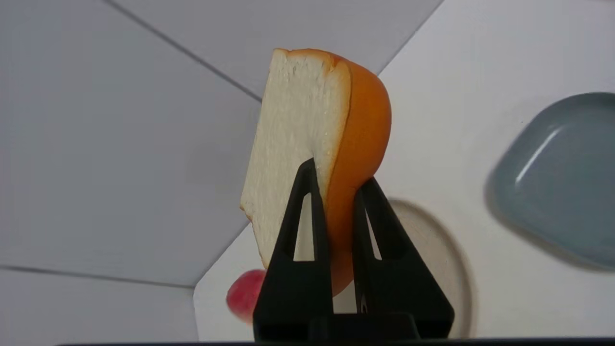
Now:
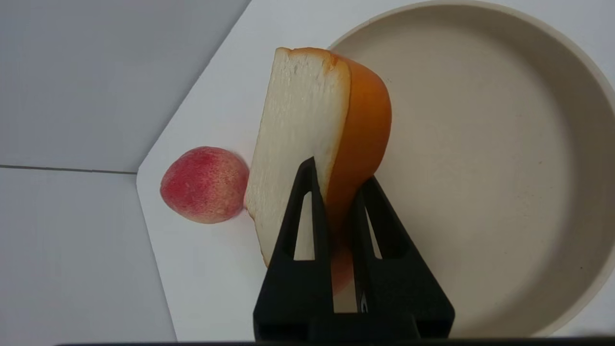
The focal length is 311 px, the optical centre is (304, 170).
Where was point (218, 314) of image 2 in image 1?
out of view
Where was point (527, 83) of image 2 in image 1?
[435, 239]
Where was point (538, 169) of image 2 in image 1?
[446, 287]
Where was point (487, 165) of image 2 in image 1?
hidden
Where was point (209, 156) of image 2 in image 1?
[259, 275]
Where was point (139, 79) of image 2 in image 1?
[212, 220]
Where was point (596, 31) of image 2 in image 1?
[463, 215]
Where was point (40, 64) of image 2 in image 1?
[159, 213]
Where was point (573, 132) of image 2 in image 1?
[456, 266]
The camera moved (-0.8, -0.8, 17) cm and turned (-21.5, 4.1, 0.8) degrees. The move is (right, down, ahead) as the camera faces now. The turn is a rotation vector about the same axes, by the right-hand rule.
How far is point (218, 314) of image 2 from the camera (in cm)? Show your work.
Same point in image 1: out of view, so can't triangulate
Estimated depth ≈ 34.0 cm
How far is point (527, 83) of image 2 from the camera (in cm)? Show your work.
Same point in image 1: (435, 239)
Lens distortion: small
With the camera's turn undone = (435, 239) rotated by (21.5, -4.1, -0.8) degrees = (408, 119)
Shift in x = 408 − 527 = -119 px
Pixels from centre = 408 − 304 = 104 px
Depth = (focal length × move right − pixels from centre × move ahead) / shift = (311 × (-0.8) − 104 × 17) / (-119) = (-248.8 − 1768) / (-119) = -2016.8 / (-119) = 16.9 cm
